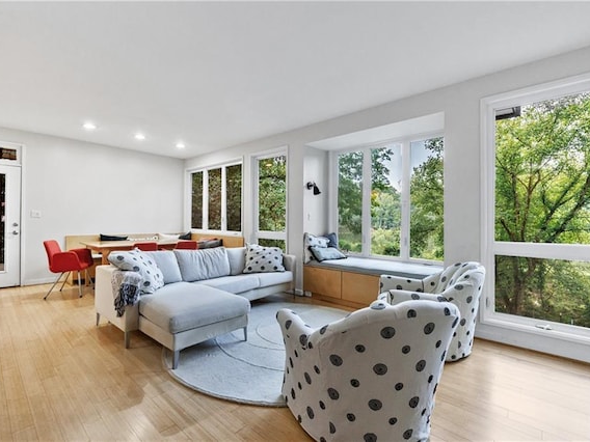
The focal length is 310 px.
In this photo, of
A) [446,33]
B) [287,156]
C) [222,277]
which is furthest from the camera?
[287,156]

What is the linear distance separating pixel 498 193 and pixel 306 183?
255 cm

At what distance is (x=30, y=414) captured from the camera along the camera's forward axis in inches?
70.5

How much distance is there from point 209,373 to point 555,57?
398 cm

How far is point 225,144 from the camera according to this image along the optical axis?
595cm

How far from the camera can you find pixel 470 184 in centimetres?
321

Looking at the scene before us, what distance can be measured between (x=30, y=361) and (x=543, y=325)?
14.8 feet

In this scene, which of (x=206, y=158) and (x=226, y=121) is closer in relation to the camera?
(x=226, y=121)

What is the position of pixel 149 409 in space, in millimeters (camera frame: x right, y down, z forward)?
(-908, 1170, 1868)

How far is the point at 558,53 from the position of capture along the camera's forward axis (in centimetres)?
275

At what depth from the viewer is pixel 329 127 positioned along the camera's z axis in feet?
14.7

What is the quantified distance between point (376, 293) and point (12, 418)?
11.4 ft

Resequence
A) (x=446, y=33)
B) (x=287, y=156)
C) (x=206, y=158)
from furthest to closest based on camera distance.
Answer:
(x=206, y=158) → (x=287, y=156) → (x=446, y=33)

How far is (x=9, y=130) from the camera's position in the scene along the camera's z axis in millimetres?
4860

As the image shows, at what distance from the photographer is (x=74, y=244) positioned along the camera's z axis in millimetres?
5539

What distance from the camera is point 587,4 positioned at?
2.12 meters

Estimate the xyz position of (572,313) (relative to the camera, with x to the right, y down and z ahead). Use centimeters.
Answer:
(248, 83, 282)

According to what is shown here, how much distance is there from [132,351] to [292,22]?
3.00 m

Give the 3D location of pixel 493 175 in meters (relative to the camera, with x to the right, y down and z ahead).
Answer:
(2.00, -0.46, 3.15)

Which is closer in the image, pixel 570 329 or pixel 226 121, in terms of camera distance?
pixel 570 329

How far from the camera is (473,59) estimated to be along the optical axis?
9.20 ft

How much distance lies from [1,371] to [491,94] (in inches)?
193

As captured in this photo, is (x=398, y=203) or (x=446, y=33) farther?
(x=398, y=203)
